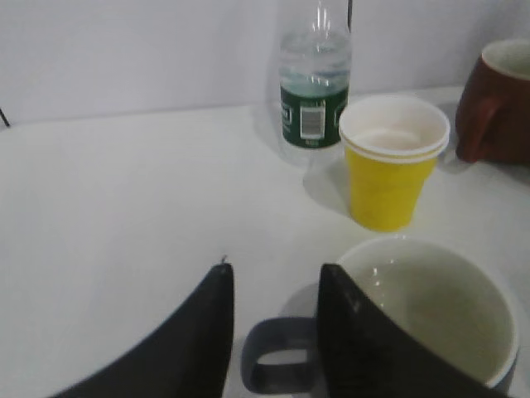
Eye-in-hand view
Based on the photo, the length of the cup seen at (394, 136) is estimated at 0.10m.
